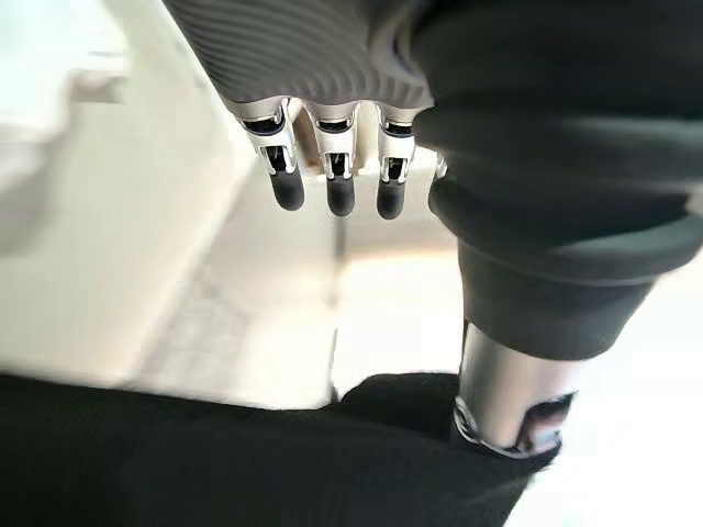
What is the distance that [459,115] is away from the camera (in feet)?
0.202

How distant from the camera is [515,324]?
82mm

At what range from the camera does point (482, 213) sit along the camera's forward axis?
70 mm

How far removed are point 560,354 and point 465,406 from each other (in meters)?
0.038

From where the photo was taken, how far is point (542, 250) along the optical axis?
65 millimetres

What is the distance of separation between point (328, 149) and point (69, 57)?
0.910ft

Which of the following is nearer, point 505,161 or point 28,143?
point 505,161

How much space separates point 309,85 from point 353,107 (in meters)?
0.060

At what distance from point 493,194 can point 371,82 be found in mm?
41

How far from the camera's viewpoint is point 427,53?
0.200 feet

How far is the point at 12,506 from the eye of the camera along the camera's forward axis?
0.333ft

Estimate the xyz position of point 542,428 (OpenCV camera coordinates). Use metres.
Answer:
(0.052, 0.041, 0.099)

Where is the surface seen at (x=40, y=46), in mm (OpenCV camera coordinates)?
(-243, -181, 257)

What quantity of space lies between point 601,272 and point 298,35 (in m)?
0.075

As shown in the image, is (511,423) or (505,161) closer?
(505,161)

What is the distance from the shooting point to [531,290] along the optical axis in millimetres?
74

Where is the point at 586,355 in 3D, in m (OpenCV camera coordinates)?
(0.054, 0.017, 0.082)

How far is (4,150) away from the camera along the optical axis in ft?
0.781

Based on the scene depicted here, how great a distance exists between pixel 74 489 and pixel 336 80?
138mm

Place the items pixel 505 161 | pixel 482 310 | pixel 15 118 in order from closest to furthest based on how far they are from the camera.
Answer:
1. pixel 505 161
2. pixel 482 310
3. pixel 15 118

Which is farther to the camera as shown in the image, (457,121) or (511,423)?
(511,423)

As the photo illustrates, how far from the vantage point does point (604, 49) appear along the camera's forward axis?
0.047m

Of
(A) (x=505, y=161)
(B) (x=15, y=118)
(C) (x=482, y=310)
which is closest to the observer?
(A) (x=505, y=161)
